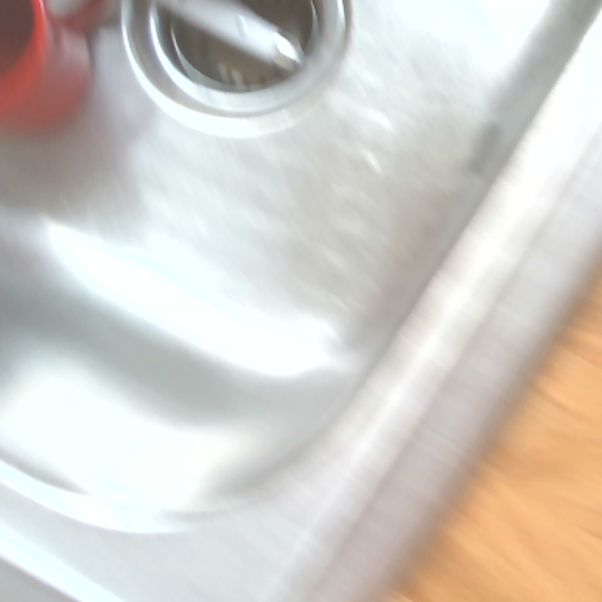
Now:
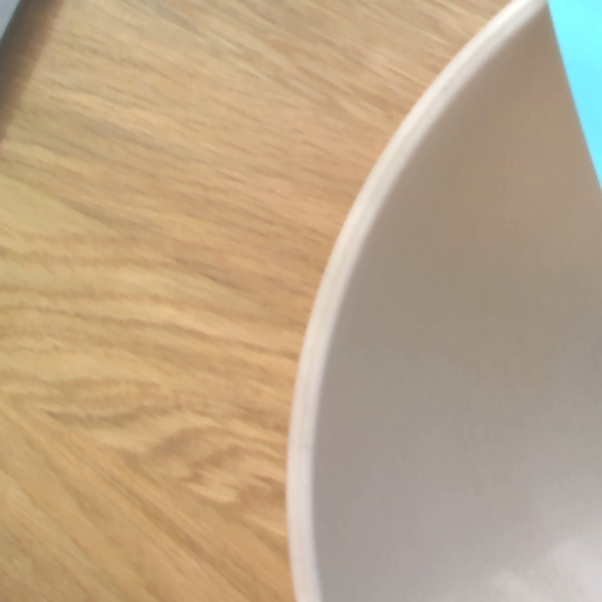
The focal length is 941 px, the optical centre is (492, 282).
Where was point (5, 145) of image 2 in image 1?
[586, 334]
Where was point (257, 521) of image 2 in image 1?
out of view
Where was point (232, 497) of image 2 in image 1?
out of view
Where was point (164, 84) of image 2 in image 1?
out of view
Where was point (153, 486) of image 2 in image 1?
out of view
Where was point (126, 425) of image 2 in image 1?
out of view
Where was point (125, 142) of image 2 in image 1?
out of view
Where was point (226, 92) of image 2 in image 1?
out of view
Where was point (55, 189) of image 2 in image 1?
out of view
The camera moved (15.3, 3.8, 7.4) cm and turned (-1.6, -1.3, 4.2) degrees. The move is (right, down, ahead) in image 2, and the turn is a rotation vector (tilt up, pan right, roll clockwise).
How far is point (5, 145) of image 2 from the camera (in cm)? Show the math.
Same point in image 1: (586, 334)
Lens distortion: too large to triangulate
Estimated depth ≈ 22.6 cm
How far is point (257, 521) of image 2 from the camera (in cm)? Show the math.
Same point in image 1: out of view, so can't triangulate
Estimated depth ≈ 22.8 cm
